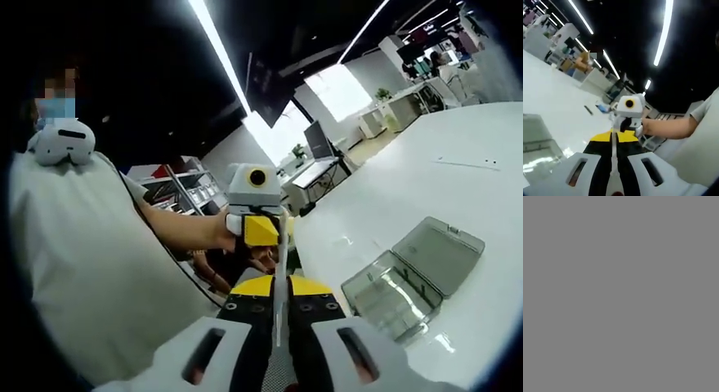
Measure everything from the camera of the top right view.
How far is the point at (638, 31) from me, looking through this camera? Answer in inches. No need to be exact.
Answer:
It's about 91 inches away.
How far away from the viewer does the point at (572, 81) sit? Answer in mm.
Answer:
I'd say 1087 millimetres.
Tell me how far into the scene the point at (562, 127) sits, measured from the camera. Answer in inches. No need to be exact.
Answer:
13 inches.
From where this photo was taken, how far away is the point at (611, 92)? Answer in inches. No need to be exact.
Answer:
Approximately 89 inches.
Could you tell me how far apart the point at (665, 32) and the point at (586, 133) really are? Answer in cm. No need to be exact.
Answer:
Close to 225 centimetres.
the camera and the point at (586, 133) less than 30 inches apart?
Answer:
yes
